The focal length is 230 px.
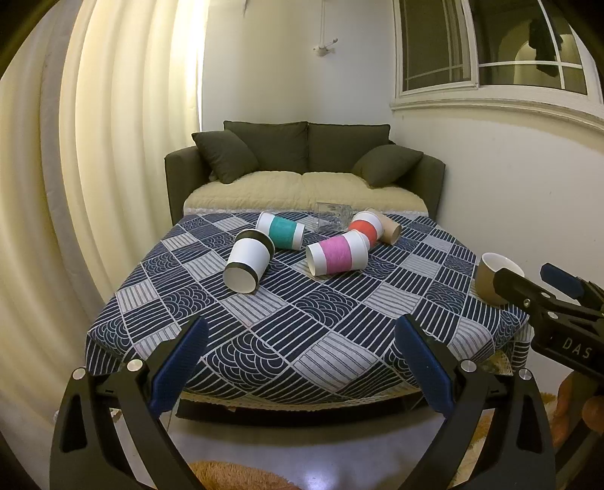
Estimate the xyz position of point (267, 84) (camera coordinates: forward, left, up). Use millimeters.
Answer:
(1290, 244, 1155)

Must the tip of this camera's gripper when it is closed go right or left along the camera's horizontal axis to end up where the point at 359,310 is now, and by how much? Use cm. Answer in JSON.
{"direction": "right", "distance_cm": 8.4}

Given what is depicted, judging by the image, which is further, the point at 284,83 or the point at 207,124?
the point at 207,124

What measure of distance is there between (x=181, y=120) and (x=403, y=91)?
1533 mm

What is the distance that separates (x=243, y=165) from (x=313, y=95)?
2.443ft

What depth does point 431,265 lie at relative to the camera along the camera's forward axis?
441mm

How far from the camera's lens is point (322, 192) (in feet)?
3.395

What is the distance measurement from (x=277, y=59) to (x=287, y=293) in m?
1.634

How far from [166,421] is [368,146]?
1.649 metres

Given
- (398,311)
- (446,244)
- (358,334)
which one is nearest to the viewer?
(358,334)

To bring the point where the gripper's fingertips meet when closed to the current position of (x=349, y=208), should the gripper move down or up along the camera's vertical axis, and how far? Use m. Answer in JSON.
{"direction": "up", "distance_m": 0.139}

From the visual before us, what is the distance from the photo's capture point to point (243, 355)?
252mm

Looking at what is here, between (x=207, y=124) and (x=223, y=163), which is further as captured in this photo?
(x=207, y=124)

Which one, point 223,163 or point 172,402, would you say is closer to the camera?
point 172,402

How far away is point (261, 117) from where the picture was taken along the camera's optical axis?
1.406m

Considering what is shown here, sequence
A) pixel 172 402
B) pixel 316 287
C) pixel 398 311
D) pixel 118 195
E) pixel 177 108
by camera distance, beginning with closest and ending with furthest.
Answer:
pixel 172 402 < pixel 398 311 < pixel 316 287 < pixel 118 195 < pixel 177 108

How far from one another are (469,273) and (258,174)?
3.637 ft

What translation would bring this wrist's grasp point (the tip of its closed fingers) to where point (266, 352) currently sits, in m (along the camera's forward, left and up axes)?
(0.128, 0.043, -0.086)

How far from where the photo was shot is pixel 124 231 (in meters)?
0.835

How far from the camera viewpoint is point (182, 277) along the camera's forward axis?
381 mm

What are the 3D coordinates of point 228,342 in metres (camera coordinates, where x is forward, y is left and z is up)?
(0.265, 0.093, -0.114)

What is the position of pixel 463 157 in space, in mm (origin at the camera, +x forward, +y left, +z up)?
(799, -722, 426)

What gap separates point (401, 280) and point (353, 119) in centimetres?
144.3

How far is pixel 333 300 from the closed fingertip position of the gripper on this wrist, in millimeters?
224

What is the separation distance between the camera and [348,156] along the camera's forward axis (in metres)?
1.363

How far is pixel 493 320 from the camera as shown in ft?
0.927

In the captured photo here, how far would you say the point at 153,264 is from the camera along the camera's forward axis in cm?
41.5
